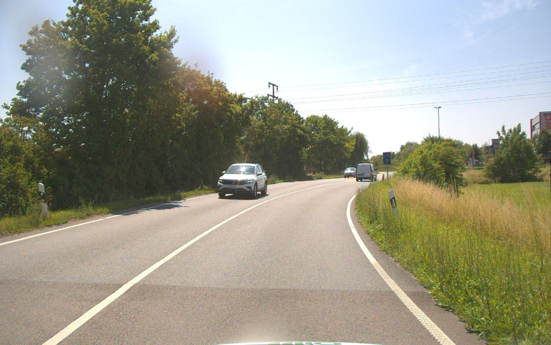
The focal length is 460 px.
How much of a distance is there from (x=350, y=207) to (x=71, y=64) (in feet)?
43.4

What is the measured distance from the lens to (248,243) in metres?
9.76

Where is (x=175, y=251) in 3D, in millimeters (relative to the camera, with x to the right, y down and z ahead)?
(-1910, 1414, 8456)

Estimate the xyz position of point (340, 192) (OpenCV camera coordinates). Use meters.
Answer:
(3.81, 1.35, 29.25)

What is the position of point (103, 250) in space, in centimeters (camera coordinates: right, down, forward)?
(-323, 141, 847)

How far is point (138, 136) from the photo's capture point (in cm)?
2225

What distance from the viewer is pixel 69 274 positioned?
6549mm

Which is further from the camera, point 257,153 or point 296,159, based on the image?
point 296,159

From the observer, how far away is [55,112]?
1840 cm

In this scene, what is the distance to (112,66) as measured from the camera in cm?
1812

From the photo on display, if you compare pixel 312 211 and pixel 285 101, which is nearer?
pixel 312 211

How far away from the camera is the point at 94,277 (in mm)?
6503

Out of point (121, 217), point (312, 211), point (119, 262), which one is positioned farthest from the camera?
point (312, 211)

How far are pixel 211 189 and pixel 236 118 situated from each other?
32.3ft

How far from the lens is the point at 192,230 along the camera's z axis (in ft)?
37.1

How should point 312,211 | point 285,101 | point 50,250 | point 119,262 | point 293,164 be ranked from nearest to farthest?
point 119,262 → point 50,250 → point 312,211 → point 285,101 → point 293,164

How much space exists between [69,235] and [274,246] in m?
4.55

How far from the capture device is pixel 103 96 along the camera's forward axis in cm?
1866

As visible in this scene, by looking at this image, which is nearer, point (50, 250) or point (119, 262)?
point (119, 262)

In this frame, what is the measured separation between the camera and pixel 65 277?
6467 millimetres

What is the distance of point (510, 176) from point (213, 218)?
3009 inches

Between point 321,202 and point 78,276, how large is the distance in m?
15.4

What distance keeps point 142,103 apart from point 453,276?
18704 mm
